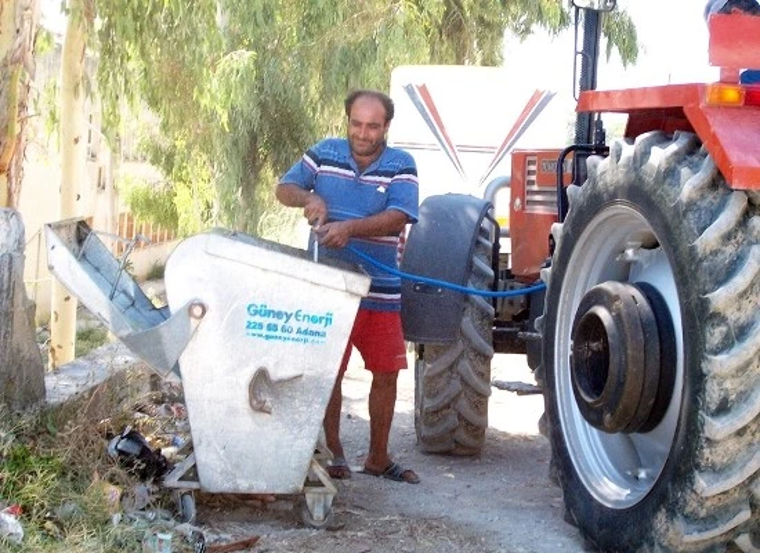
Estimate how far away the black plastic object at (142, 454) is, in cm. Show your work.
Edge pixels: (114, 436), (161, 477)
Actual span ≈ 24.3 cm
Span in the image = √((161 − 114)² + (477 − 436)²) = 62 px
Focal length ≈ 1220 px
Distance = focal length × actual span / span in the image = 1220 × 24.3 / 62 = 478.2 cm
